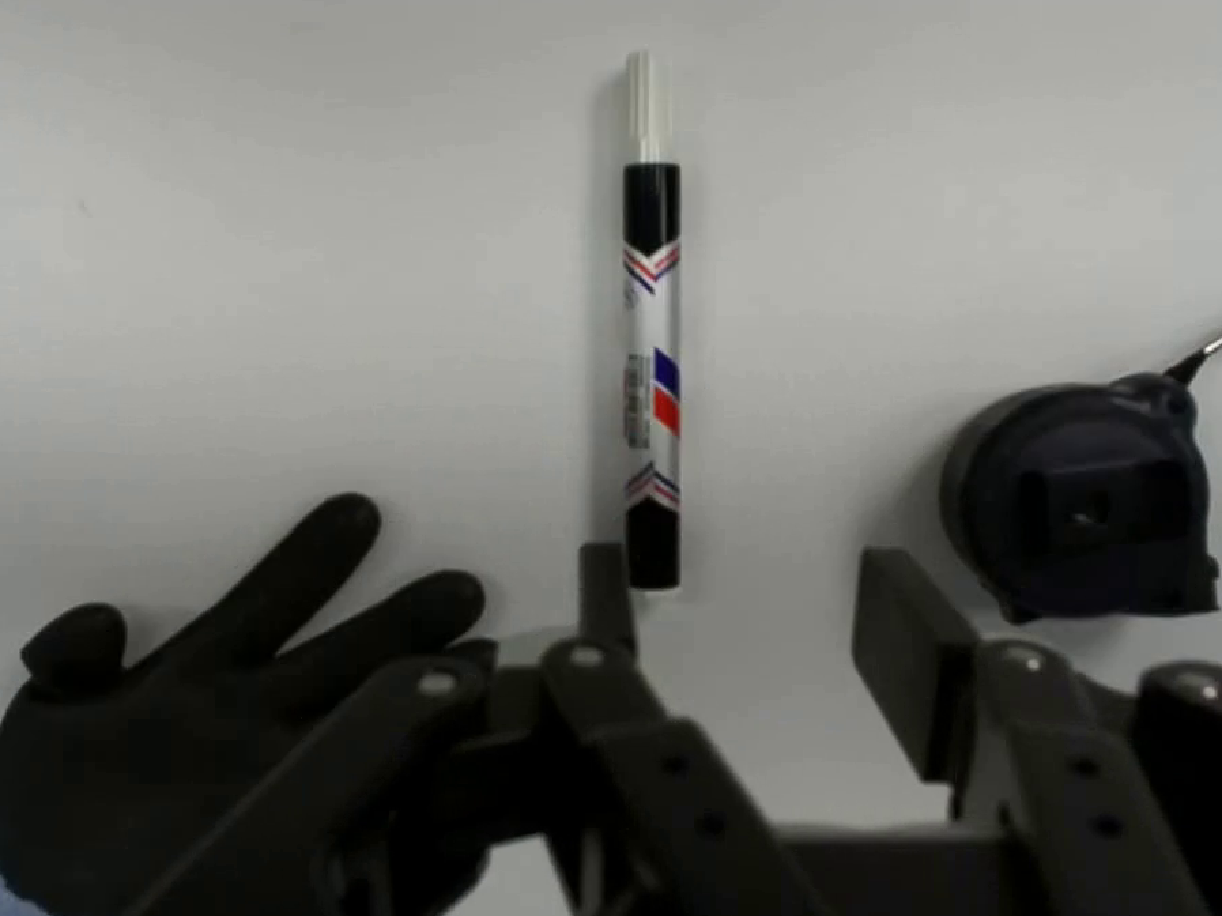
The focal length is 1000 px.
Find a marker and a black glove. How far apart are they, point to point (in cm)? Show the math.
Marker: at (651, 174), depth ≈ 25.6 cm
Black glove: at (136, 746), depth ≈ 27.7 cm
Gap in the image plane ≈ 20.7 cm
Depth gap = 27.7 - 25.6 = 2.1 cm
Straight-line distance = √(gap in the image plane² + depth gap²) = √(20.7² + 2.1²) = 20.8 cm
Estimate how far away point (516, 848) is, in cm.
30.8
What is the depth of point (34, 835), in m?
0.283
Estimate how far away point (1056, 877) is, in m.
0.080
